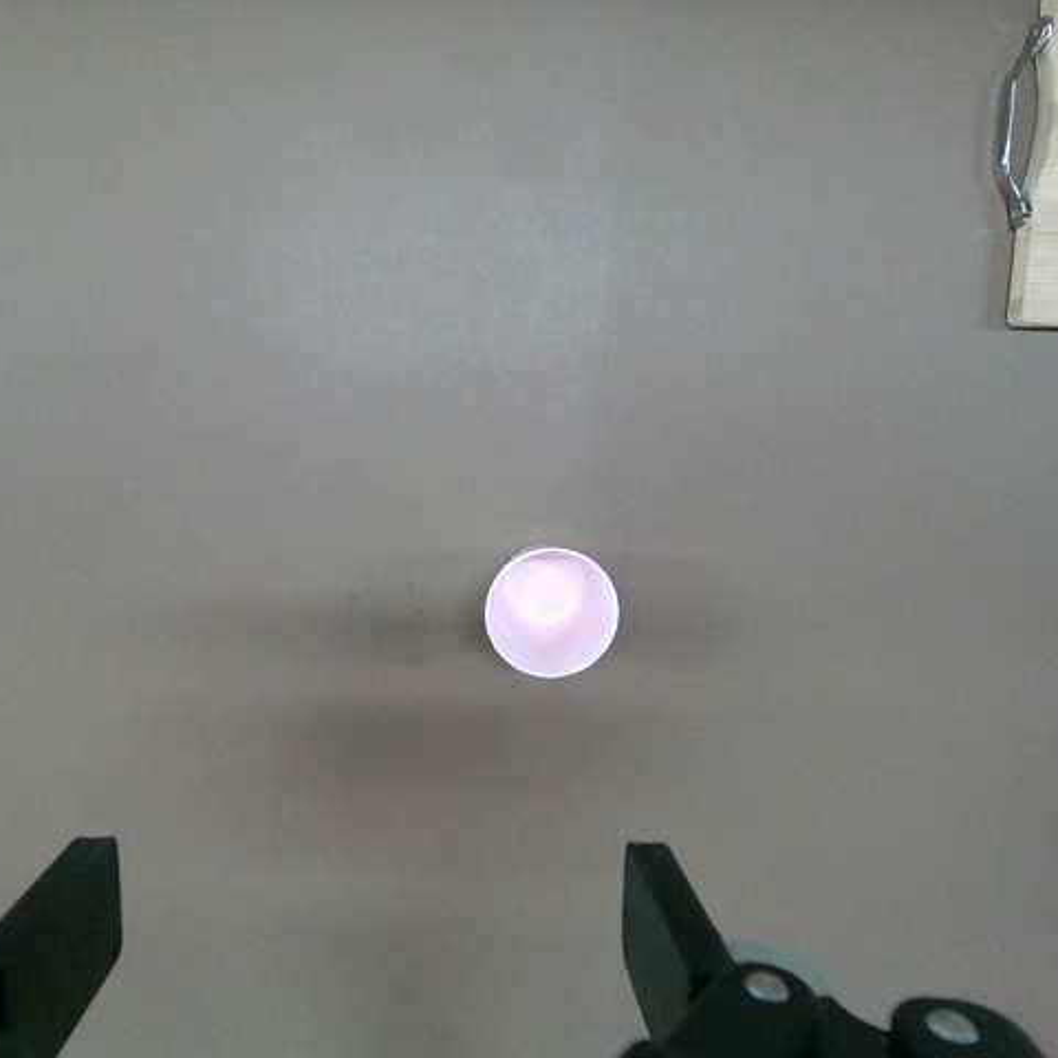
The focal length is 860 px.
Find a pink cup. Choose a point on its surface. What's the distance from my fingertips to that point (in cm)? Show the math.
Where the fingertips would meet: pixel (376, 861), depth ~ 16.4 cm
Pink cup: pixel (552, 605), depth ~ 55.4 cm
Ahead = object depth - fingertip depth = 55.4 - 16.4 = 39.0 cm
Right of the fingertips ~ 8.9 cm
Down from the fingertips ~ -1.9 cm
Distance = sqrt(ahead**2 + right**2 + down**2) = sqrt(39.0**2 + 8.9**2 + (-1.9)**2) = 40.0 cm
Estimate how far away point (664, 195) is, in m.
0.534
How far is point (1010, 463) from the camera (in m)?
0.546
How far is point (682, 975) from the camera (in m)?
0.114
